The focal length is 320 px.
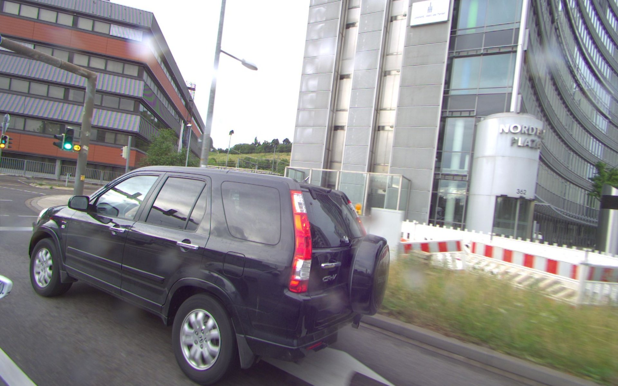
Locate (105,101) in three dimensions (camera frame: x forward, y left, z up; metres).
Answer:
(40.77, 26.29, 12.32)

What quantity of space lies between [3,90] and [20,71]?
2.70m

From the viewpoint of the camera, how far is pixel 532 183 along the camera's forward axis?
1593cm

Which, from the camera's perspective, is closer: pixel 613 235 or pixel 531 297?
pixel 531 297

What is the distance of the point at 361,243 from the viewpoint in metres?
2.59

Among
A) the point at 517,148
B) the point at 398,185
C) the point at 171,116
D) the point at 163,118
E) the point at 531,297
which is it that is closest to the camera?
the point at 531,297

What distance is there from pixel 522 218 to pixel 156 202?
19.4 m

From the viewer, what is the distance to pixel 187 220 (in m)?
3.17

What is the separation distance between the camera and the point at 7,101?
3429 centimetres

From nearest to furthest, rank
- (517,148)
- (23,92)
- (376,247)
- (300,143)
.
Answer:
1. (376,247)
2. (517,148)
3. (300,143)
4. (23,92)

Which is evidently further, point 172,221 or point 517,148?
point 517,148

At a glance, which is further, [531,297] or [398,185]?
[398,185]

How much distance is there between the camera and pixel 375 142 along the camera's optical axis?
66.1 ft

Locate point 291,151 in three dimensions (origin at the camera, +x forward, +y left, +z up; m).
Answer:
(21.77, 1.32, 3.33)

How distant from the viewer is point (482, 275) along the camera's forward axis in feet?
20.5

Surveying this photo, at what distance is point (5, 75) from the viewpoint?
3417 cm

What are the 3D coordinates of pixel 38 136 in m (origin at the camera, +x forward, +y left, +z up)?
(34.92, 29.93, 6.86)

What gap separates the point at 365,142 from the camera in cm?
1953

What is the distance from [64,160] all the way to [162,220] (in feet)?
139

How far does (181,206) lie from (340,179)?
17.3 m

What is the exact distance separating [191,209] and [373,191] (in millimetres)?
18173

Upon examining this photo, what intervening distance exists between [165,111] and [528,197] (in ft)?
159

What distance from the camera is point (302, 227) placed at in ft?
7.39
